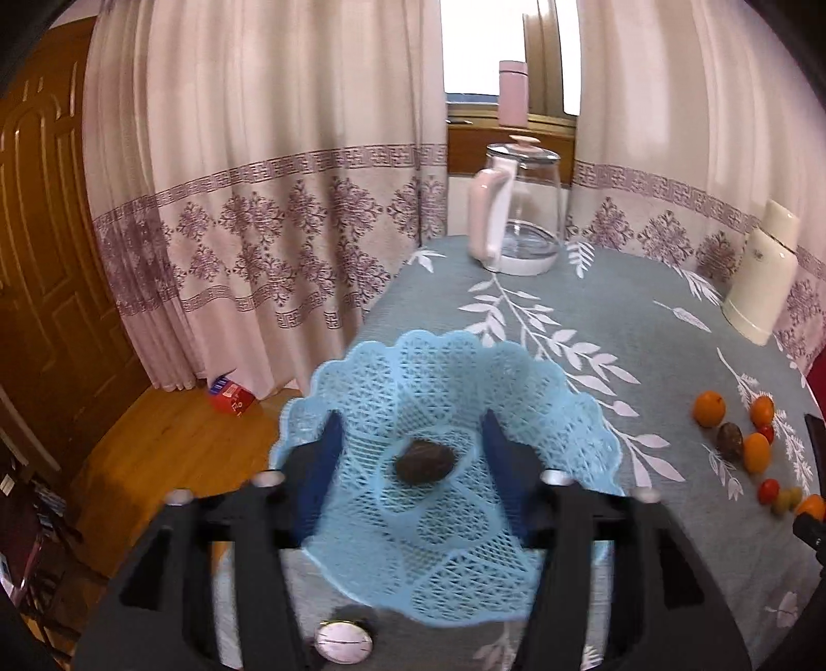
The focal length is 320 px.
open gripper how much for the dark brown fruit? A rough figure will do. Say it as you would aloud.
four centimetres

